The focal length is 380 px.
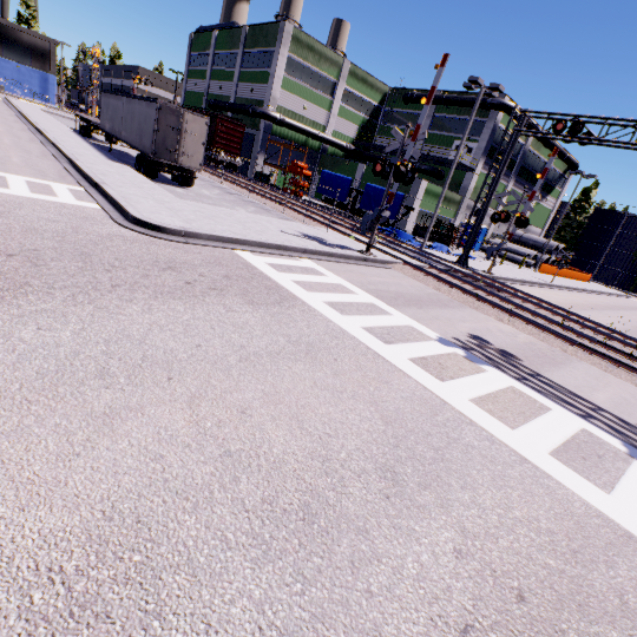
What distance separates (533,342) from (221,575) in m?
11.5

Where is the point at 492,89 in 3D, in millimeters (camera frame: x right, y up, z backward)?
(9976, 13048, -21525)

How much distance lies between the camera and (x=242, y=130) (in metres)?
40.0

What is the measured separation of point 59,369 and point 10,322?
1.23m

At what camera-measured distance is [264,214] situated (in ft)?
68.4

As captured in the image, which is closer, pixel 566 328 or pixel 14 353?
pixel 14 353

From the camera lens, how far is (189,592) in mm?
2464

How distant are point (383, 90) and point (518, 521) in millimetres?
54124

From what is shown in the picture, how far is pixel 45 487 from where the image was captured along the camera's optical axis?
2.91 meters

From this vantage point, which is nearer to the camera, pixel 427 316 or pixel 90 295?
pixel 90 295

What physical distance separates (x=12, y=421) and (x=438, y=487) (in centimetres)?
415

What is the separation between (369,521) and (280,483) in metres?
0.90

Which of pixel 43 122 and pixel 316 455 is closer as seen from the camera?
pixel 316 455

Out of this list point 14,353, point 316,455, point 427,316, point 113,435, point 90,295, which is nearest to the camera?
point 113,435

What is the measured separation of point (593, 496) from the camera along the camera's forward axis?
15.3 feet

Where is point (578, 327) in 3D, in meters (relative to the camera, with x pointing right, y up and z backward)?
(11.04, -0.39, -15.42)

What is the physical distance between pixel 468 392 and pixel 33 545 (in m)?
6.13

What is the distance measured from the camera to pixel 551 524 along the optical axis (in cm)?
396

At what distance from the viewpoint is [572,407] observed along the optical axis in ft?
23.9

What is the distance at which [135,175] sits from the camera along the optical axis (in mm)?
18250

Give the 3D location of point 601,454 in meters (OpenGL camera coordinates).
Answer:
(4.54, -2.19, -5.76)

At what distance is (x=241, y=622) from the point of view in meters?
2.37

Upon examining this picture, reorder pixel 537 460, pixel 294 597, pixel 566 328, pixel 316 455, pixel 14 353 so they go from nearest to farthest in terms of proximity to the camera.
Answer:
pixel 294 597, pixel 316 455, pixel 14 353, pixel 537 460, pixel 566 328
